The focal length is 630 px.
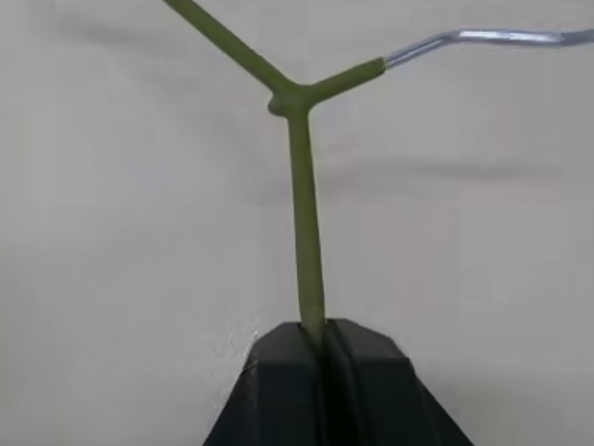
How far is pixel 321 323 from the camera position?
3.74 inches

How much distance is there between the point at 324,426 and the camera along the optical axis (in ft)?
0.232

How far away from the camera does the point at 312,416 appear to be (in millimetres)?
70

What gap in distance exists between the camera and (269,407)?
0.070 m

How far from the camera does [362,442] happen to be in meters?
0.067
